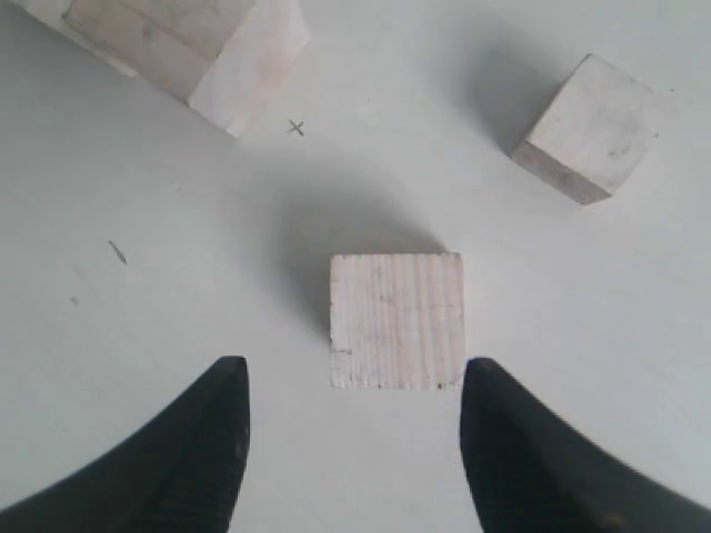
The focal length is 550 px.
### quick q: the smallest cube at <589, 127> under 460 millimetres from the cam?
yep

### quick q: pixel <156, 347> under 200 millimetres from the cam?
nope

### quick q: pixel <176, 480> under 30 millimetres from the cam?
nope

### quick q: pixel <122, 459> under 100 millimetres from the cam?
yep

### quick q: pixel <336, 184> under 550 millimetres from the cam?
yep

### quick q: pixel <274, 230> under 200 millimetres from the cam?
nope

